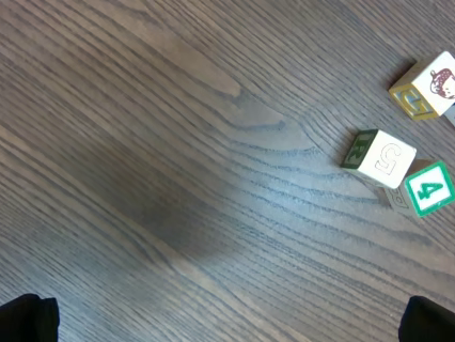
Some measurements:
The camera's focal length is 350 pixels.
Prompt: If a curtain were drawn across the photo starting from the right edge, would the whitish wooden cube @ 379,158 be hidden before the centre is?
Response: yes

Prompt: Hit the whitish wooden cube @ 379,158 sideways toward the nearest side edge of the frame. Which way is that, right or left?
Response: right

